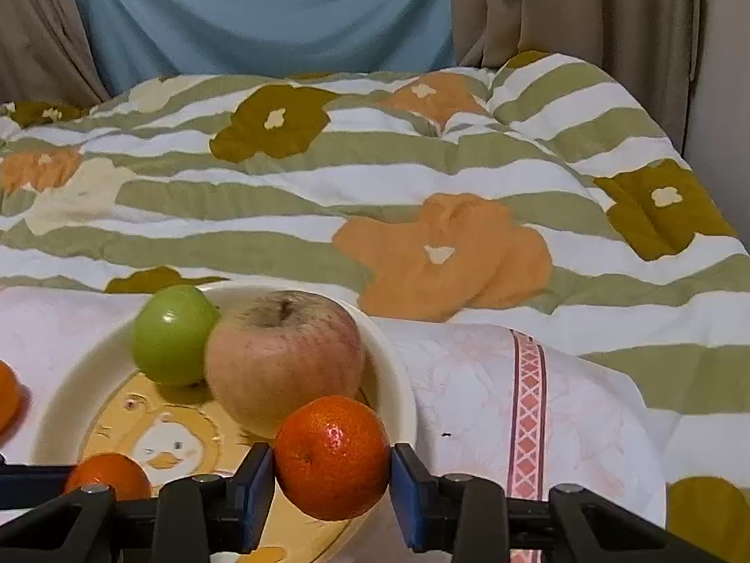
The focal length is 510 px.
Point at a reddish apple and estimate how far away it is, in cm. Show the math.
Location: (280, 350)
Opposite edges: (211, 393), (353, 320)
Span in pixels = √((353 - 211)² + (393 - 320)²) = 160 px
True span ≈ 7.3 cm
Distance from the camera = focal length · true span / span in pixels = 510 · 7.3 / 160 = 23.3 cm
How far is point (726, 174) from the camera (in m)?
0.83
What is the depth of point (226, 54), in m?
1.35
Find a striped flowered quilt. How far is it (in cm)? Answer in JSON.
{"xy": [522, 197], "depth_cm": 64.6}
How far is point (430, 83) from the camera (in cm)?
97.8
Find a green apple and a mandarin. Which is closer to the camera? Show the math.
Green apple: pixel (170, 332), depth ≈ 26.0 cm
Mandarin: pixel (333, 443), depth ≈ 13.4 cm
Comparison: 13.4 < 26.0
Answer: mandarin
